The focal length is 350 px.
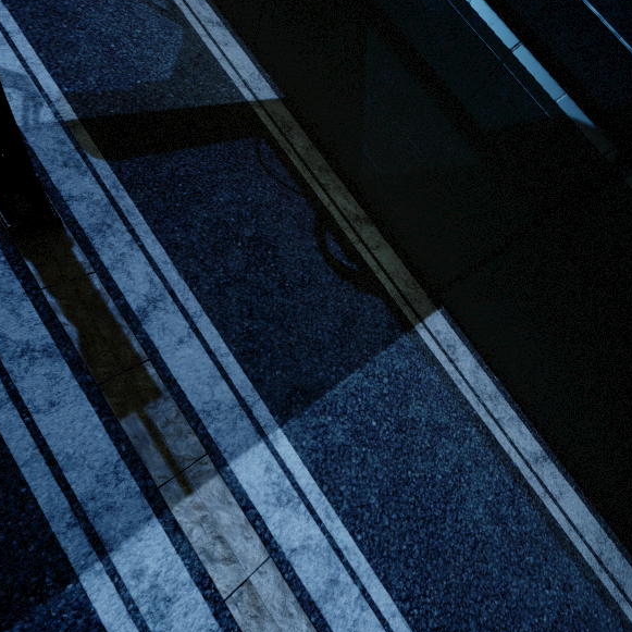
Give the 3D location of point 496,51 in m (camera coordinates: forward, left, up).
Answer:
(3.93, -2.03, 2.96)

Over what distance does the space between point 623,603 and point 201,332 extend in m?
7.31

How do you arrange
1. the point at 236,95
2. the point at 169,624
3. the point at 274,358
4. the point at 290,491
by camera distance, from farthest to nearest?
the point at 236,95 > the point at 274,358 > the point at 290,491 > the point at 169,624

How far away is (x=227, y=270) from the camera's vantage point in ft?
16.0

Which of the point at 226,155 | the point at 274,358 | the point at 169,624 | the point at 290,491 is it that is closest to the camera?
the point at 169,624

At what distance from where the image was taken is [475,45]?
4053 mm

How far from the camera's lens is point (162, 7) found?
21.8 feet

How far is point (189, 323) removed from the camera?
4353mm

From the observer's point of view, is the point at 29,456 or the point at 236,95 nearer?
the point at 29,456

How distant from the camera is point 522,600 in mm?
4454

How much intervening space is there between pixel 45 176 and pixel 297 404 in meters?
4.28

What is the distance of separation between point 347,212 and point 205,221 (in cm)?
251

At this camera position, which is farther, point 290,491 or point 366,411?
point 366,411

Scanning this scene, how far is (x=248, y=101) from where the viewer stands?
21.2 feet

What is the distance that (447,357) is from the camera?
18.8 ft

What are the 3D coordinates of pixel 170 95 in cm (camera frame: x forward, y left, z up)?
(581, 237, 360)

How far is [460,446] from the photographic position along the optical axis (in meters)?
5.09

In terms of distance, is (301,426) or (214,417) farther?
(301,426)

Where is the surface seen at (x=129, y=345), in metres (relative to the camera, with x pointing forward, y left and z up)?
(3.97, 2.10, -0.34)

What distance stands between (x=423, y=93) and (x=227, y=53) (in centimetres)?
417

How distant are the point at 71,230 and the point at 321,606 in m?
5.17

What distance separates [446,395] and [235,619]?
3887 mm

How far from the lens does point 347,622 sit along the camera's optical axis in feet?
12.0
